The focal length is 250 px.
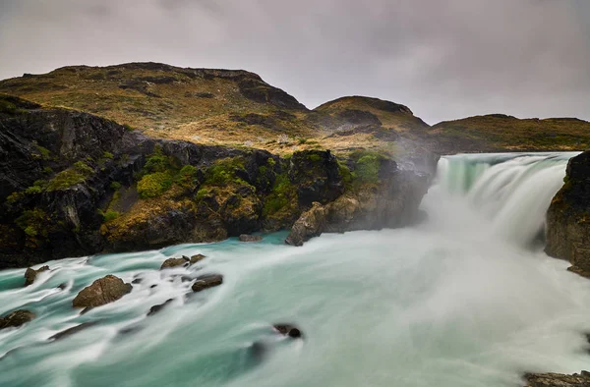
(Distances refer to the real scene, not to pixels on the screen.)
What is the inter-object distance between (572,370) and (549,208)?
10857mm

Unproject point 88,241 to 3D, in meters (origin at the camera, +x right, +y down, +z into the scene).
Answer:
(-12.45, 2.88, 14.90)

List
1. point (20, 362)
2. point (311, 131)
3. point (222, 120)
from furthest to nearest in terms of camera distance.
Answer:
point (311, 131) → point (222, 120) → point (20, 362)

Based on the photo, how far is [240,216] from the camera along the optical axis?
18.0 metres

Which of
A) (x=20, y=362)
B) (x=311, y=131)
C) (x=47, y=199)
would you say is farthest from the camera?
(x=311, y=131)

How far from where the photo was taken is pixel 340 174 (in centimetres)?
2052

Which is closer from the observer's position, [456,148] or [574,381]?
[574,381]

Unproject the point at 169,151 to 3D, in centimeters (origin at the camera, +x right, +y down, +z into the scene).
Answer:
(-1028, -343, 2022)

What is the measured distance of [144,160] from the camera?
1939 cm

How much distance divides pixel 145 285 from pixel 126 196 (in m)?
8.65

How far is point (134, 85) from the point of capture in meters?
58.6

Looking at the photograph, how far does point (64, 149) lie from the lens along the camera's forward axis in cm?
1645

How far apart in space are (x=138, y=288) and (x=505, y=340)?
13815mm

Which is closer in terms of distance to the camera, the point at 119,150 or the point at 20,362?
the point at 20,362

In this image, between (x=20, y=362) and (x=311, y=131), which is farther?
(x=311, y=131)

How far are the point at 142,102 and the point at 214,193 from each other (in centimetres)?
4350

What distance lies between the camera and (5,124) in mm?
15242

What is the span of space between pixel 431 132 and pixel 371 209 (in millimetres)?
62244

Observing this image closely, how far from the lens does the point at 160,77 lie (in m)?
67.3

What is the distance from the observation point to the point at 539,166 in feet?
61.9

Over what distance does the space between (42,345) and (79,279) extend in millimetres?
5041

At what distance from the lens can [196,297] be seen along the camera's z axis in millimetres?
10375

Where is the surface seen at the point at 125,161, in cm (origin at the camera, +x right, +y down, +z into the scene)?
(-1287, -242, 1870)
